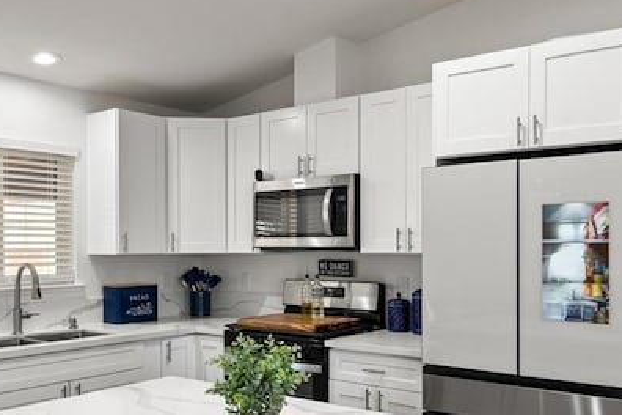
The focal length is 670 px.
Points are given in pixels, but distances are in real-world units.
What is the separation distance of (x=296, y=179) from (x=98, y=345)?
1467 millimetres

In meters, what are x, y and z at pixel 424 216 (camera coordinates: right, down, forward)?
(0.52, 0.04, 3.08)

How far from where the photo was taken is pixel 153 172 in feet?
14.4

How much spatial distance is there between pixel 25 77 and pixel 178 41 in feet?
3.19

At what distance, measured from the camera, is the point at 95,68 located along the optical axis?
4.10 metres

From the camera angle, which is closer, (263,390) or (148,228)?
(263,390)

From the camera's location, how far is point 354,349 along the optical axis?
3.43 m

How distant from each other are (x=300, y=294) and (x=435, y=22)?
1874 millimetres

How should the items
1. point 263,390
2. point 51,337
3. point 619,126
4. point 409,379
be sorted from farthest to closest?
point 51,337
point 409,379
point 619,126
point 263,390

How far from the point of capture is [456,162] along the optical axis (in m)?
3.20

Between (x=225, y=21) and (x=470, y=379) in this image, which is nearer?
(x=470, y=379)

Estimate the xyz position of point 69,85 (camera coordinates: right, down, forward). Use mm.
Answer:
(-1530, -769, 4308)

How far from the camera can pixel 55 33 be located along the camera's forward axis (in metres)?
3.59

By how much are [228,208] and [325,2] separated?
4.86 ft

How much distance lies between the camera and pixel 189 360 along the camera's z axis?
4152 mm

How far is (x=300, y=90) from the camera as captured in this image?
4240mm

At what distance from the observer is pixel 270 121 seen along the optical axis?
426 centimetres

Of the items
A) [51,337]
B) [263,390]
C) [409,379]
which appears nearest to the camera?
[263,390]

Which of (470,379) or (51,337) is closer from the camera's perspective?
(470,379)

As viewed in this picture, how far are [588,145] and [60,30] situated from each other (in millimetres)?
2649

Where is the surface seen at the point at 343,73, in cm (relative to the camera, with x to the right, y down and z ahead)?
(19, -81, 414)

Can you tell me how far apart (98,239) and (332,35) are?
1.94 meters

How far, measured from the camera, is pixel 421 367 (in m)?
3.18
